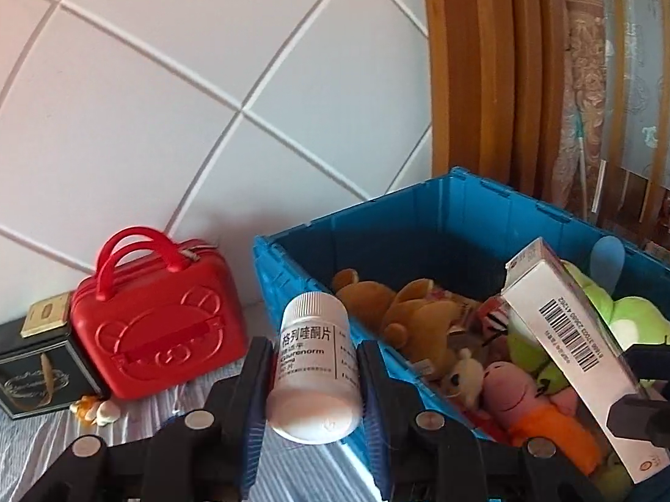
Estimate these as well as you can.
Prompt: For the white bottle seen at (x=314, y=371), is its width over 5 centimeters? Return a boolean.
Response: False

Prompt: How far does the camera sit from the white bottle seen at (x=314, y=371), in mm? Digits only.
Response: 99

